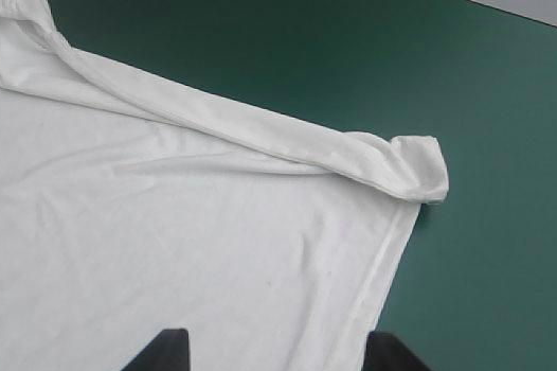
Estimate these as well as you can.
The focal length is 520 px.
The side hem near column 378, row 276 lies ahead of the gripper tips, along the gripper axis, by 0.279 meters.
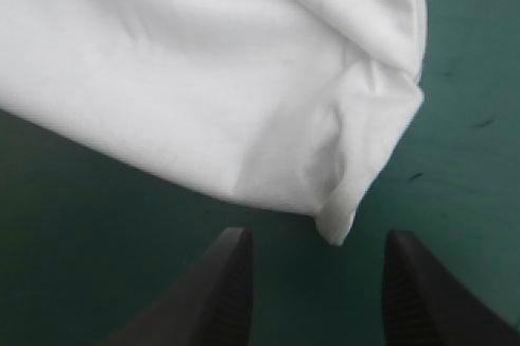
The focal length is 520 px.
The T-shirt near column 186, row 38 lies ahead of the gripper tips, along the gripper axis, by 0.097 meters.
